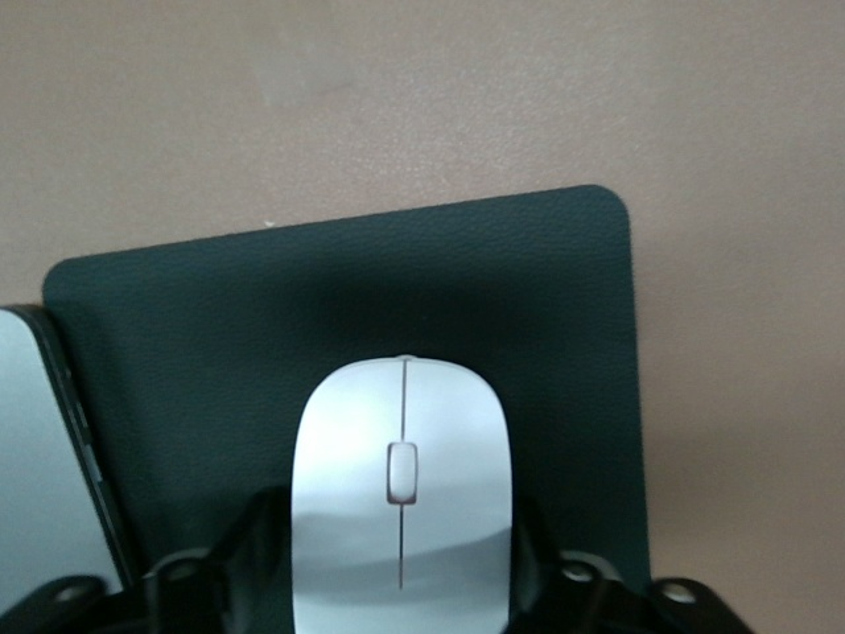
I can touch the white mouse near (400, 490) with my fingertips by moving zero centimetres right, two centimetres up and four centimetres back.
